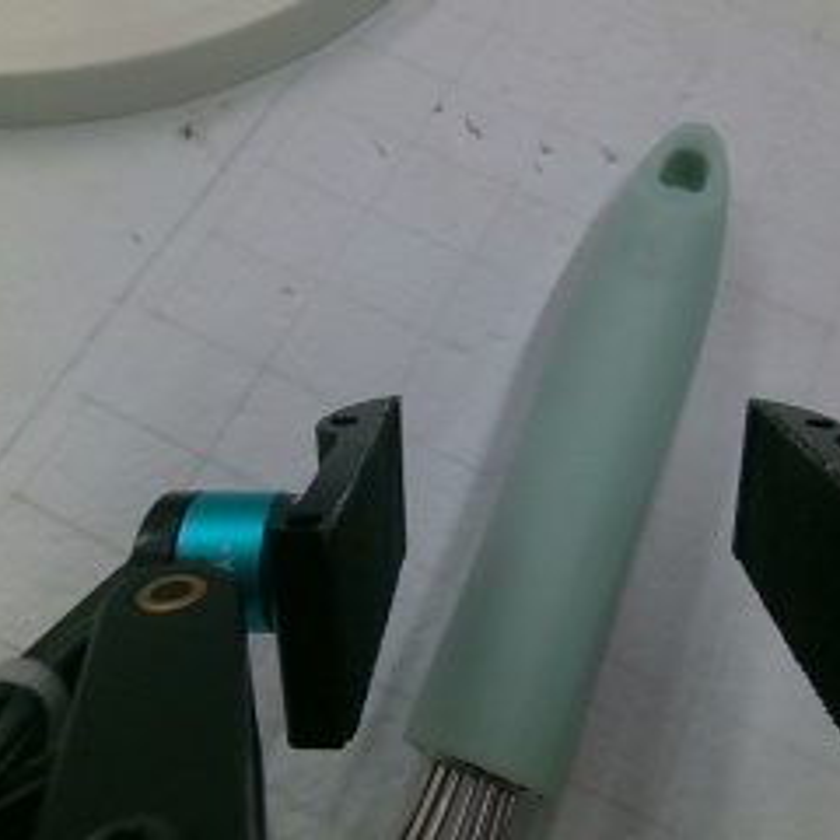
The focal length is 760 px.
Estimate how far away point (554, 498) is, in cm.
11.2
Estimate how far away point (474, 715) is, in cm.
10.2
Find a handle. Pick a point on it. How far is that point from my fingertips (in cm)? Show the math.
Where the fingertips would meet: pixel (565, 470), depth ≈ 11.4 cm
Handle: pixel (600, 474), depth ≈ 11.6 cm
Forward = object depth - fingertip depth = 11.6 - 11.4 = 0.2 cm
Right of the fingertips ≈ 0.6 cm
Down from the fingertips ≈ 0.1 cm
Distance = sqrt(forward^2 + right^2 + down^2) = sqrt(0.2^2 + 0.6^2 + 0.1^2) = 0.6 cm
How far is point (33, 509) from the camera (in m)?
0.128
